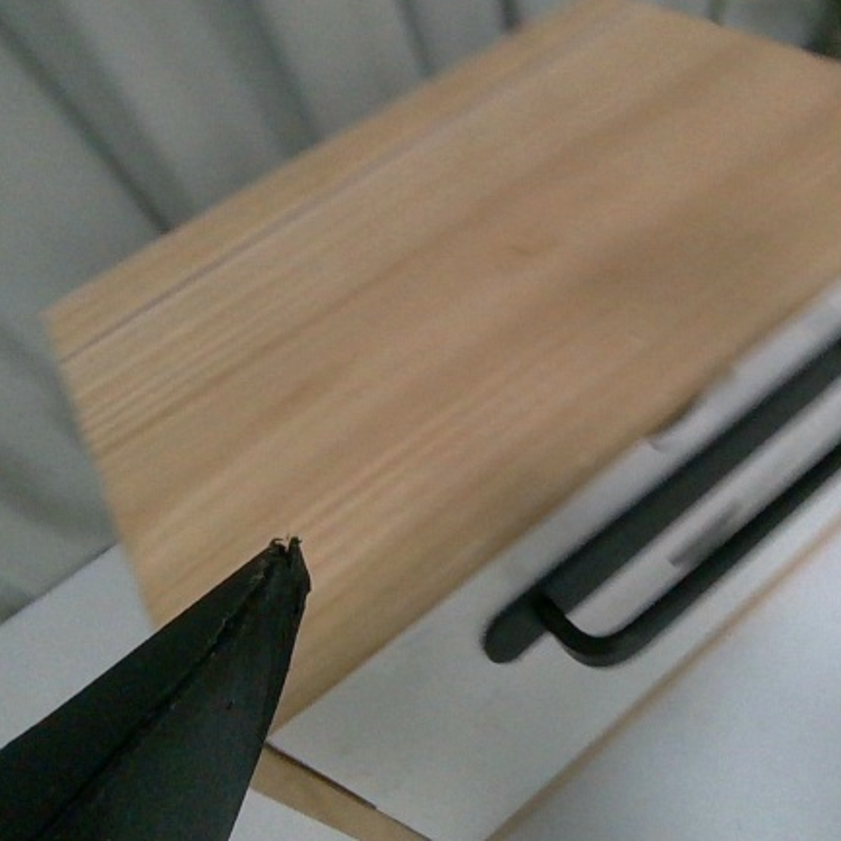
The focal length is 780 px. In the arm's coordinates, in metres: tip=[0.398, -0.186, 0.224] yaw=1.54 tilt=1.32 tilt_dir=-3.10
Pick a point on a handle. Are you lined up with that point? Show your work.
Handle: pixel (539, 613)
Where the gripper would land if lowered vertically: (678, 778)
Offset right in the picture ≈ -0.040 m
Offset up in the picture ≈ 0.066 m
Picture right, in the arm's axes = (cos(yaw), sin(yaw)) = (cos(1.54), sin(1.54)) = (0.031, 1.000)
Picture up, in the arm's axes = (-sin(yaw), cos(yaw)) = (-1.000, 0.031)
Move = offset right × picture right + offset up × picture up = -0.040 × (0.031, 1.000) + 0.066 × (-1.000, 0.031) = (-0.067, -0.038) m
New position = tip + move = (0.398, -0.186) + (-0.067, -0.038) = (0.331, -0.224) m
Length of the move = √((-0.067)² + (-0.038)²) = 0.077 m
Lined up (within 0.02 m)? 0.077 ≥ 0.02, so no
